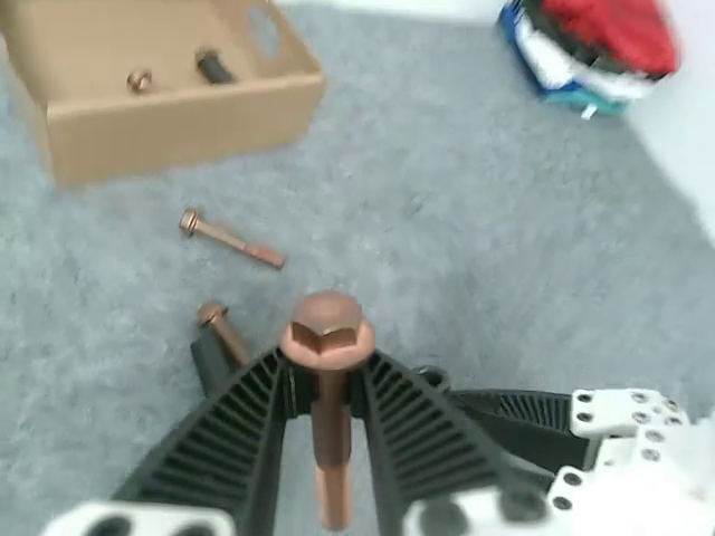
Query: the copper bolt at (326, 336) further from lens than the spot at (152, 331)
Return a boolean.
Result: false
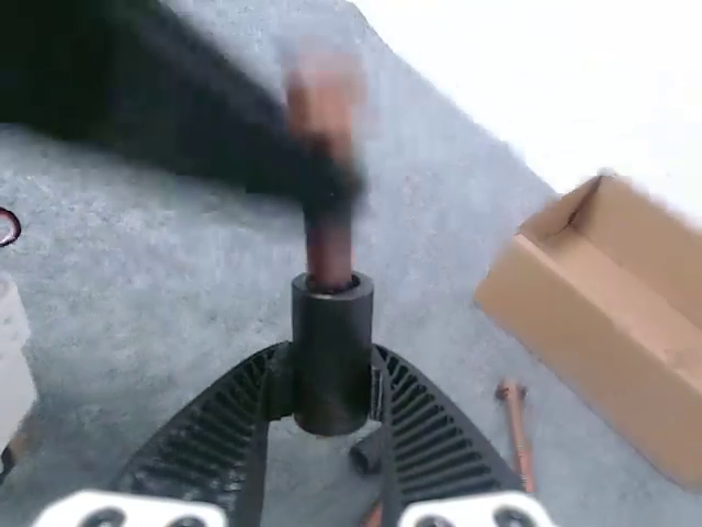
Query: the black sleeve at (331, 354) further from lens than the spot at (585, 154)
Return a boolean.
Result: false
